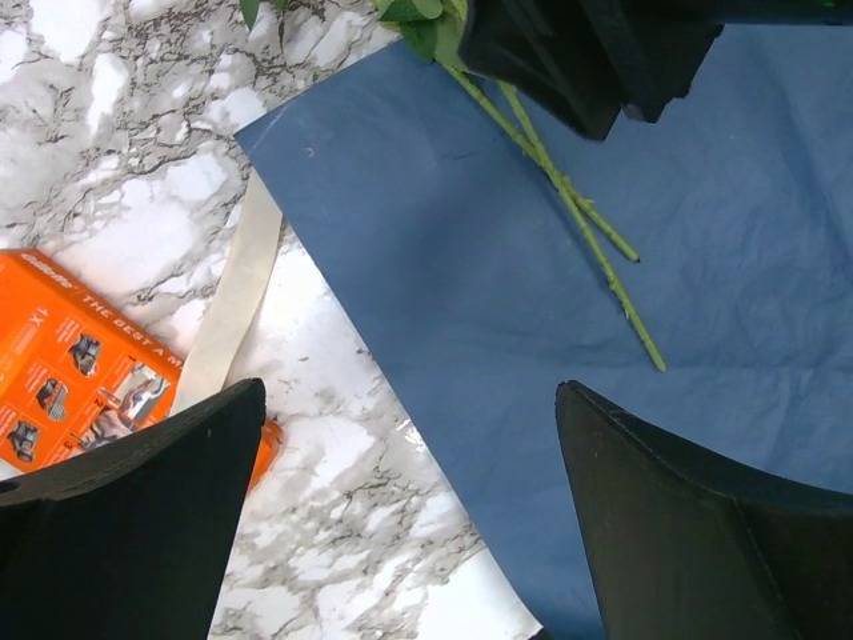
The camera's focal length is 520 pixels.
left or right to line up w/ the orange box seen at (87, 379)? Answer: Left
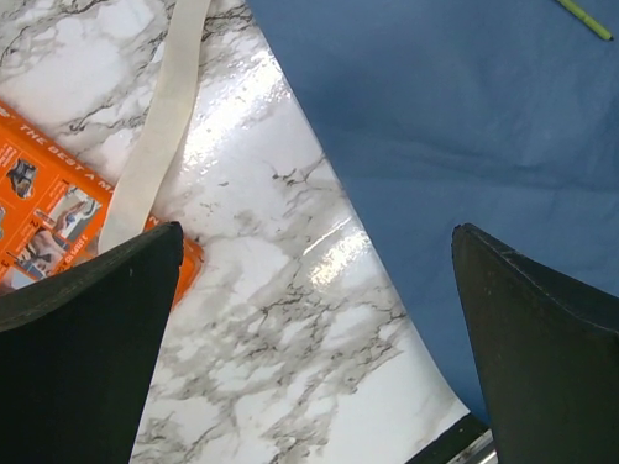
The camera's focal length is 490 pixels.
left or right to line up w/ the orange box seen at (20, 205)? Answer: Left
